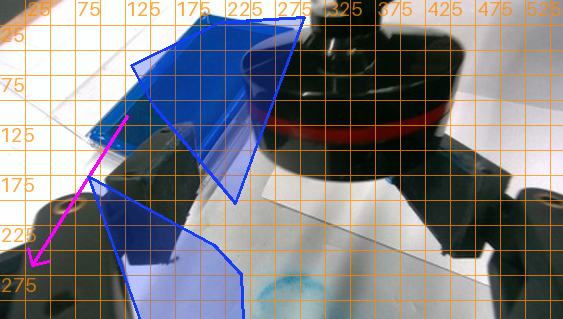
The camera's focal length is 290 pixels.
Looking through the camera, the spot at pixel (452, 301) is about 119 millimetres away.
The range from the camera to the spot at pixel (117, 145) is 176 millimetres.
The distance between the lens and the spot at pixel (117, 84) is 233 millimetres.
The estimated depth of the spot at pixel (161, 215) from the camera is 78 millimetres.
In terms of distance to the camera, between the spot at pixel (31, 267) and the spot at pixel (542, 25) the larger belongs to the spot at pixel (542, 25).
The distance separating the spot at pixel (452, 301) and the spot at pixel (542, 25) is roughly 191 millimetres.
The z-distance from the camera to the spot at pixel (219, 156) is 171 millimetres.
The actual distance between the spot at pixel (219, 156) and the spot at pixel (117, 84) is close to 129 millimetres.
